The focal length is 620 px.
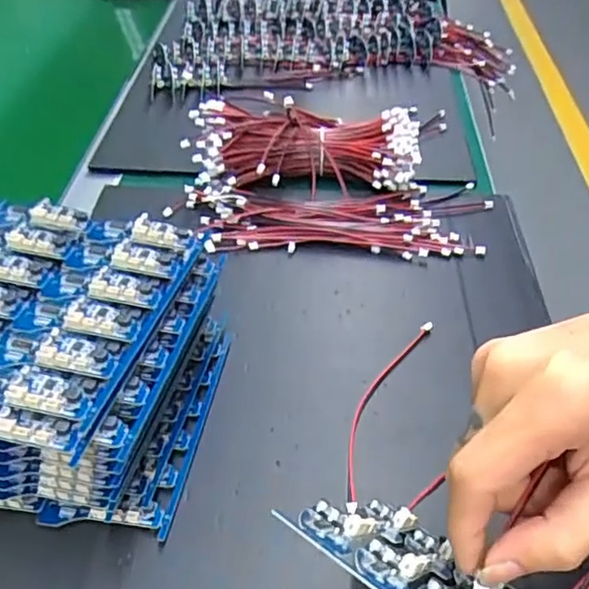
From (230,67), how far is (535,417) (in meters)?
0.686

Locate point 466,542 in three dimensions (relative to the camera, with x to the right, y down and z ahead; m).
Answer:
(0.060, 0.087, 0.200)

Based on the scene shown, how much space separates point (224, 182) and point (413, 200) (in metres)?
0.166

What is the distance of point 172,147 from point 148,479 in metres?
0.410

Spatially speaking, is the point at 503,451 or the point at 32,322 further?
the point at 32,322

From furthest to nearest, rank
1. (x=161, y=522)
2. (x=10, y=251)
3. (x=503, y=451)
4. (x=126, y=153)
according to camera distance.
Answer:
(x=126, y=153) → (x=10, y=251) → (x=161, y=522) → (x=503, y=451)

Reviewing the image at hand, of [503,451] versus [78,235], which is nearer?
[503,451]

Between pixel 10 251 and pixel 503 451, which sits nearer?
pixel 503 451

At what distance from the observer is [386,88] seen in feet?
2.542

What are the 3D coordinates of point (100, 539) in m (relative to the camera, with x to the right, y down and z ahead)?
(-0.102, 0.130, 0.309)

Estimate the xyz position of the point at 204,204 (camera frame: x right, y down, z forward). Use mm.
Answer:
(-75, -70, 552)

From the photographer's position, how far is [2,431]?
0.887 ft

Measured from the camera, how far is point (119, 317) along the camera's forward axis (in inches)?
12.71

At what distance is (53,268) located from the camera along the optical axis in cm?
35.8

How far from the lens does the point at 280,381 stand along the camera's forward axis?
39.8cm

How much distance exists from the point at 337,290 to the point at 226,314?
8.8 cm

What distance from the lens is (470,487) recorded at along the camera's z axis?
0.191 m

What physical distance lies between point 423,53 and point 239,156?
0.351 metres

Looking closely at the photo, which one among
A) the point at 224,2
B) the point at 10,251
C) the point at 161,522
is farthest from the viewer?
the point at 224,2

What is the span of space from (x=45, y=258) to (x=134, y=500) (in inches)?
5.84

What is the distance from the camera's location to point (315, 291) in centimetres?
47.5

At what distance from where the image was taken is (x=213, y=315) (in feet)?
1.435

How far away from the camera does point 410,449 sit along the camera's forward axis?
35.5 cm
